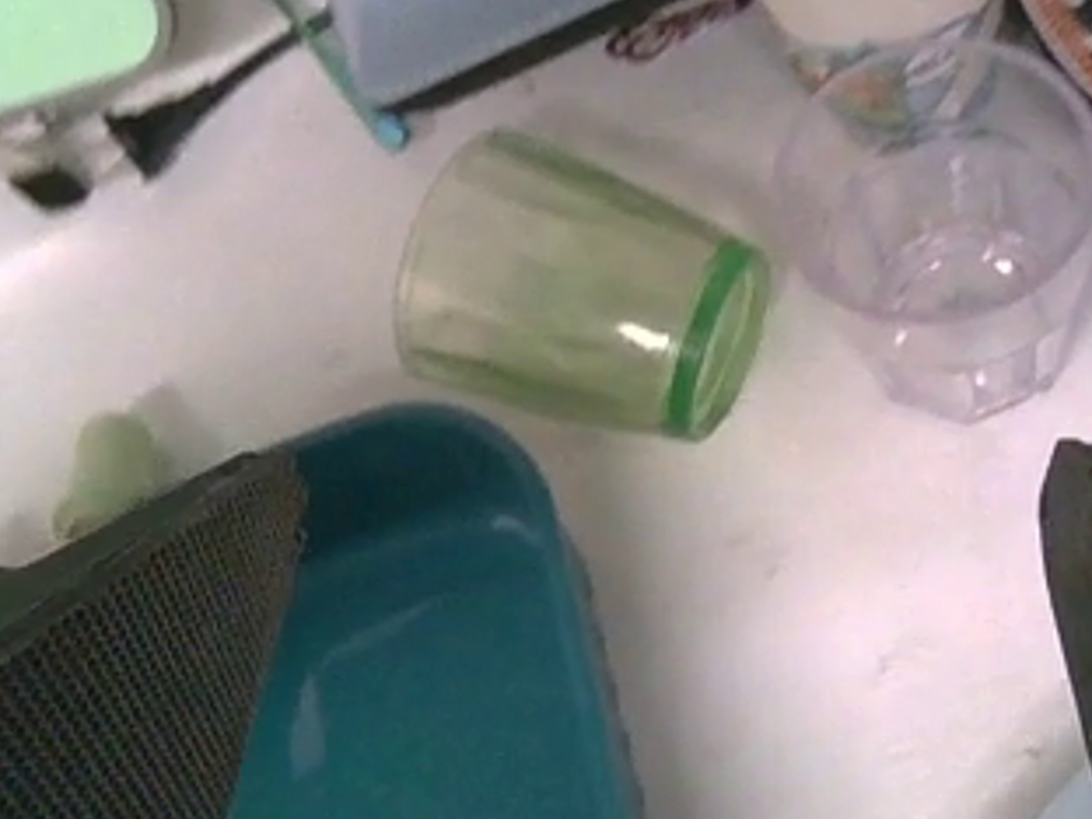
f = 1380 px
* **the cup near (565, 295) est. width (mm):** 73
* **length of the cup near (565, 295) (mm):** 109
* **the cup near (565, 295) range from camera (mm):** 401
